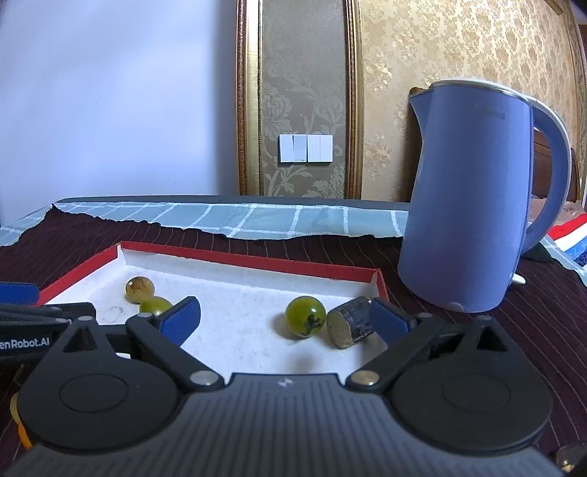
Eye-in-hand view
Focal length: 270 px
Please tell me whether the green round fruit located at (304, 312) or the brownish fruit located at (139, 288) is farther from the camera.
the brownish fruit
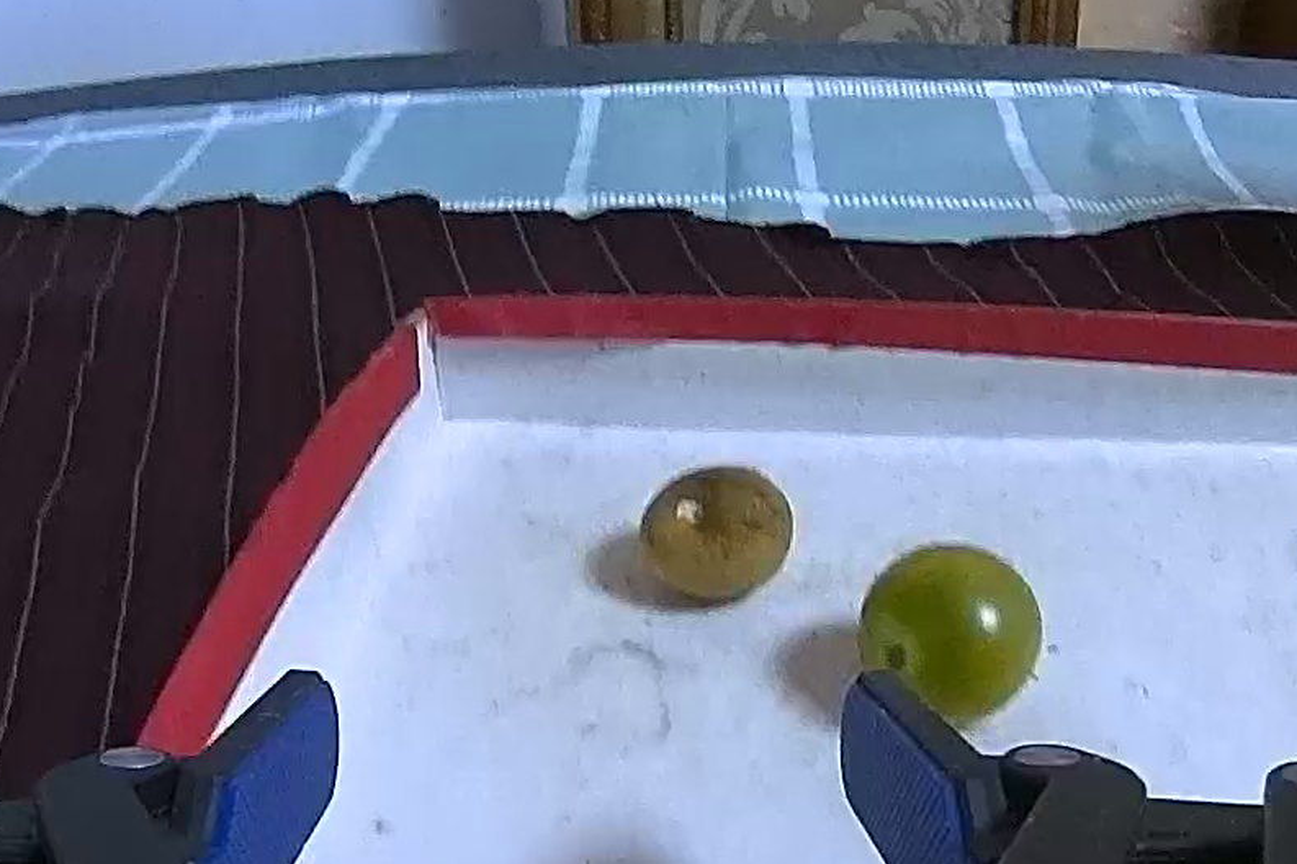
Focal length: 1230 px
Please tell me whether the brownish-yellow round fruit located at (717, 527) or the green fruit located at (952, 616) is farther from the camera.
the brownish-yellow round fruit
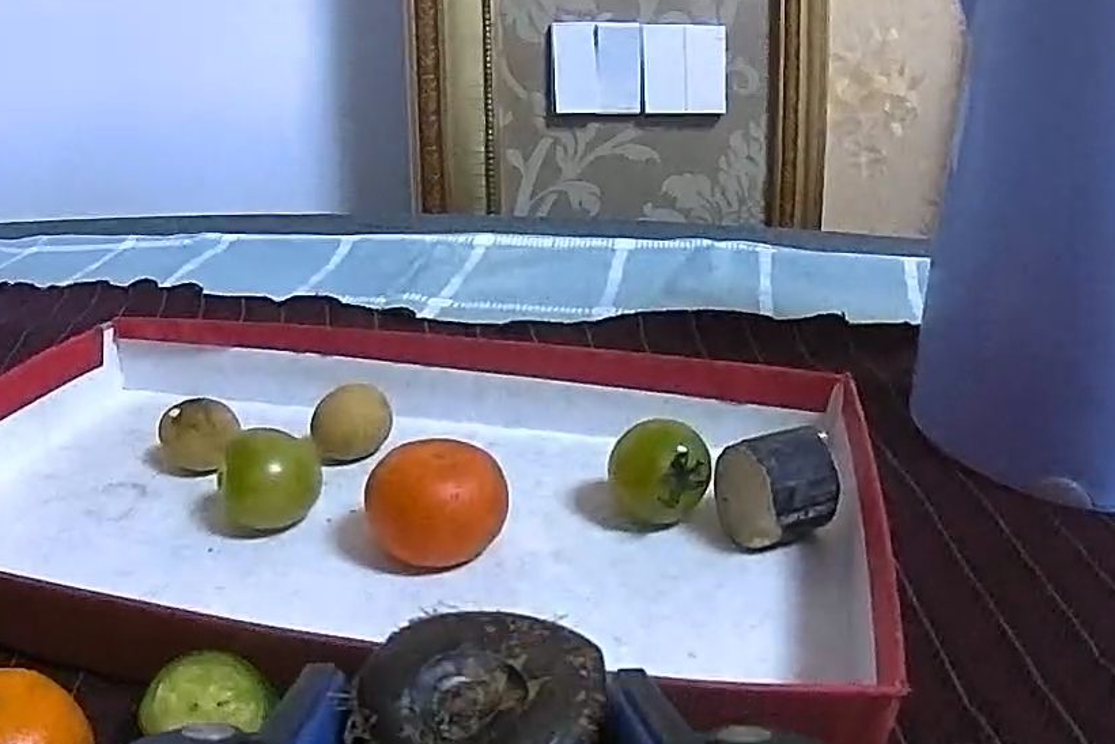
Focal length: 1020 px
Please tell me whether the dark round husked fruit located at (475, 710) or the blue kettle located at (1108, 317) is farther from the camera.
the blue kettle
